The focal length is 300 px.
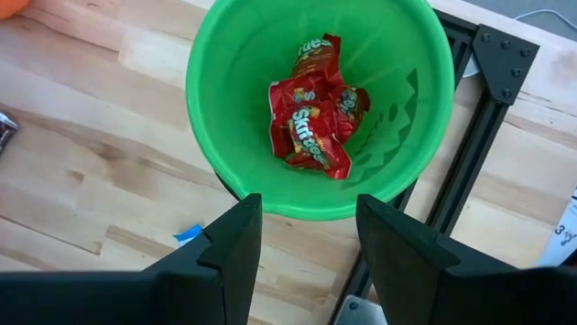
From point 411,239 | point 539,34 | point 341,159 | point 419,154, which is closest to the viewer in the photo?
point 411,239

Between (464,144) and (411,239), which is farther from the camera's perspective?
(464,144)

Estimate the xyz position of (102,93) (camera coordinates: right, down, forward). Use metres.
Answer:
(-0.207, -0.076, 0.329)

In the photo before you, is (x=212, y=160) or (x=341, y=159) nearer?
(x=212, y=160)

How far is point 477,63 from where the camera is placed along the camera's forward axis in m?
0.284

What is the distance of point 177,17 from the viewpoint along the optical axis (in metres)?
0.315

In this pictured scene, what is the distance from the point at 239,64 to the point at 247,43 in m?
0.017

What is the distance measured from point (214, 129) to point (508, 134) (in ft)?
0.992

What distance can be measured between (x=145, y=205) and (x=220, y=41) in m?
0.227

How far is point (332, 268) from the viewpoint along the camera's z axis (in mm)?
339

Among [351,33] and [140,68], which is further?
[140,68]

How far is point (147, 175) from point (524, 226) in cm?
42.0

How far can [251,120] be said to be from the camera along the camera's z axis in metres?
0.266

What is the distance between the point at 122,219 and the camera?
1.130 feet

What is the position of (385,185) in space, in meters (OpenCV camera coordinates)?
(0.063, 0.015, 0.196)

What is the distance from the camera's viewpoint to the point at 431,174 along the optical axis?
319mm

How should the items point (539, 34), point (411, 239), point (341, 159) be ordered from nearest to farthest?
point (411, 239) < point (341, 159) < point (539, 34)

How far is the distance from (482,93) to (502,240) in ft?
0.528

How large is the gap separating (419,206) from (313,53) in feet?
0.647

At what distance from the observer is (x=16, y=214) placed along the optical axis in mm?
350

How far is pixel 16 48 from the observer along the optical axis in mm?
328

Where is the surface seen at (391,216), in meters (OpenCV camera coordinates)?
(0.029, 0.015, 0.084)

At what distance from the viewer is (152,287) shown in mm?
36
